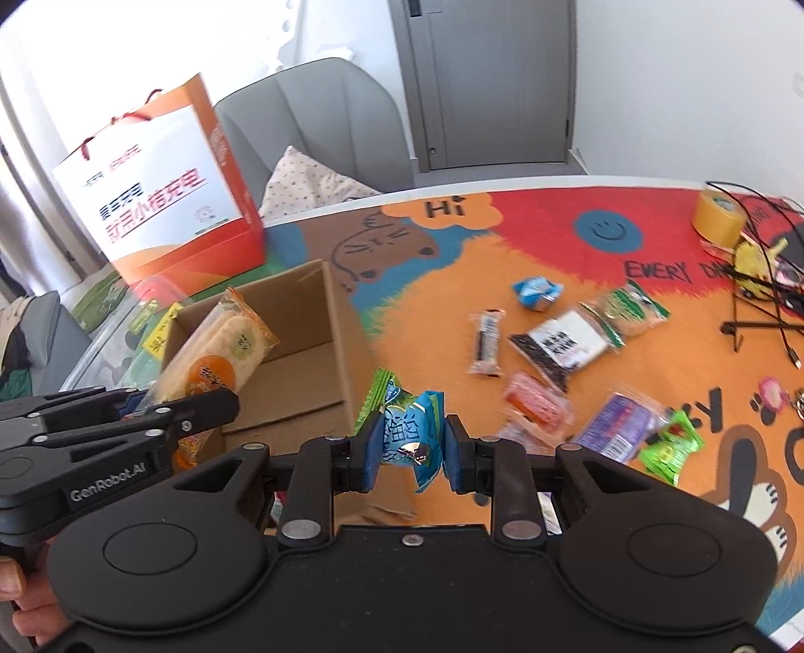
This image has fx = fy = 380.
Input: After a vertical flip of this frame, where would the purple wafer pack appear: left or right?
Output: Right
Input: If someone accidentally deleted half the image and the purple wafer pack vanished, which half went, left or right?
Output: Right
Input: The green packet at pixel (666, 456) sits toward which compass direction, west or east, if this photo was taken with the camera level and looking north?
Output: East
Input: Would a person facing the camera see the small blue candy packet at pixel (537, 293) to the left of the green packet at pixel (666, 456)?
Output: No
